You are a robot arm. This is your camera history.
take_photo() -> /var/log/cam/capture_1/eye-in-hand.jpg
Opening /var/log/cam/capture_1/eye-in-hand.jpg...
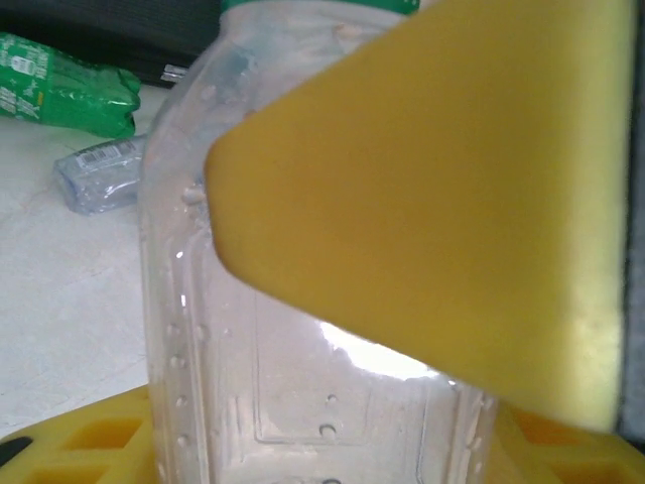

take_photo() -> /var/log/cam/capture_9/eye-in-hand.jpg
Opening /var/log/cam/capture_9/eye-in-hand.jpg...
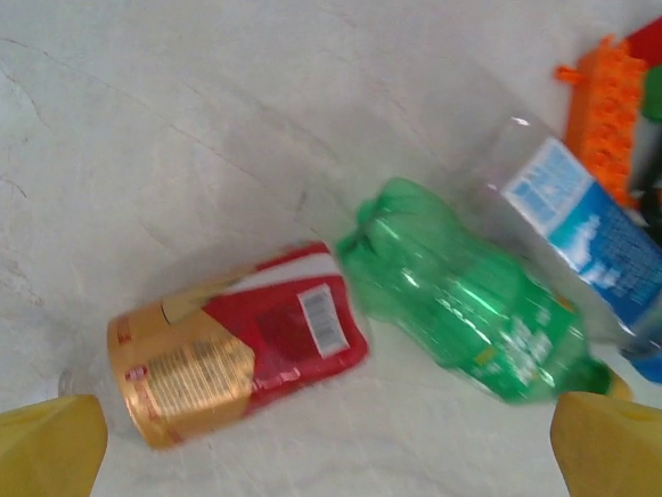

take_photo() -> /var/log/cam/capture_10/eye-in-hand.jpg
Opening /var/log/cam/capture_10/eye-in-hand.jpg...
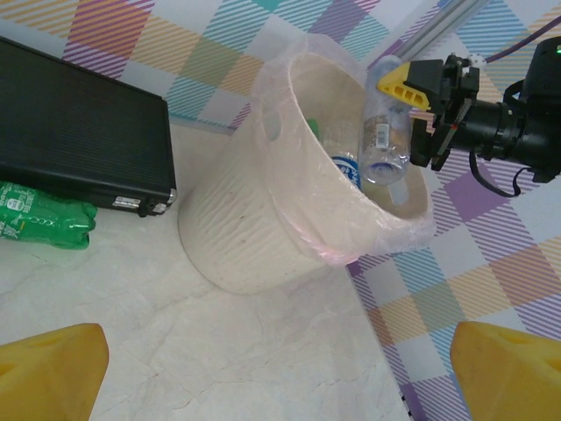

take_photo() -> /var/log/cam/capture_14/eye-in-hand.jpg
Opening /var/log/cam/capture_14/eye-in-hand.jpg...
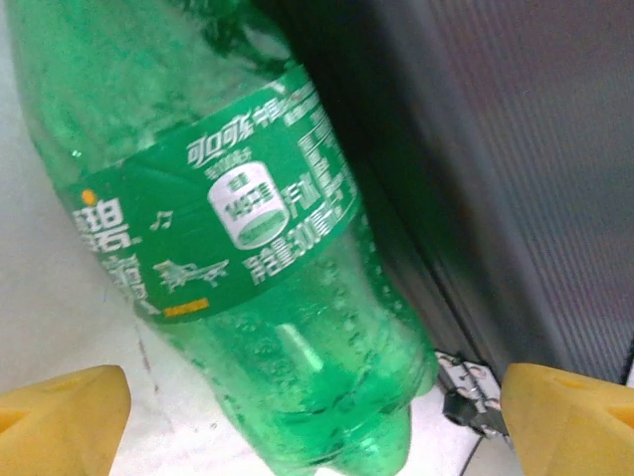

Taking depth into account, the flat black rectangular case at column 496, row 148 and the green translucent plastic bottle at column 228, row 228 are 77 mm apart.
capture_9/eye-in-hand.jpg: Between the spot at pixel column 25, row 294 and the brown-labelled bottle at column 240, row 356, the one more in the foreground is the brown-labelled bottle at column 240, row 356.
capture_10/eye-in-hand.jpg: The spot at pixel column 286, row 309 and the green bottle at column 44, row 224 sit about 394 mm from each other.
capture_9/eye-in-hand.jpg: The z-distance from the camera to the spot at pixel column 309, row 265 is 167 mm.
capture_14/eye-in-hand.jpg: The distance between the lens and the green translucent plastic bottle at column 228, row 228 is 65 mm.
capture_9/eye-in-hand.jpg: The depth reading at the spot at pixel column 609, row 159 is 253 mm.
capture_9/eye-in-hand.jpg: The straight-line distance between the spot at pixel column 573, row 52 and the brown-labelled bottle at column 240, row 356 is 273 mm.
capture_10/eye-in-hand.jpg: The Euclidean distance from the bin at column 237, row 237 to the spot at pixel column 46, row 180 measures 232 mm.
